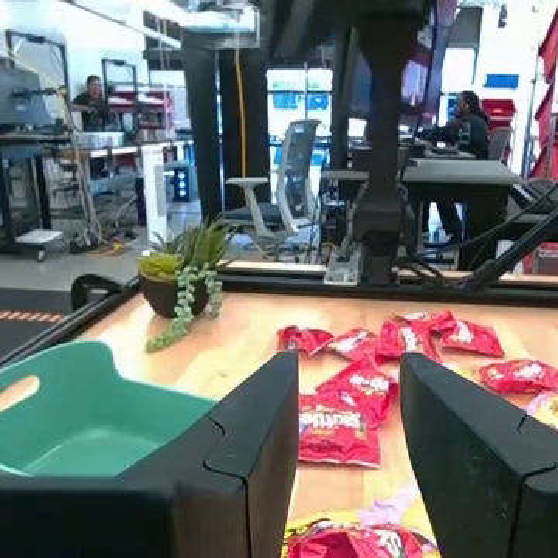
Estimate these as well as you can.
Prompt: Can you confirm the light teal bin near [98, 419] lies to the right of the end effector?
Response: no

Prompt: Forward distance along the approach axis, fingertips to the candy near [338, 439]? A rough figure will do.
Response: ~23 centimetres

Prompt: what's the forward distance to the light teal bin near [98, 419] from the fingertips along the gripper's axis
A rough figure will do.
Response: ~25 centimetres

Prompt: Estimate the vertical offset, in the gripper frame, from the end-effector axis to the candy near [338, 439]. A rough figure will do.
Response: down by 19 centimetres

Prompt: Based on the wrist camera, what up or down move of the end effector aligns it with the light teal bin near [98, 419]? A rough figure will do.
Response: down by 19 centimetres

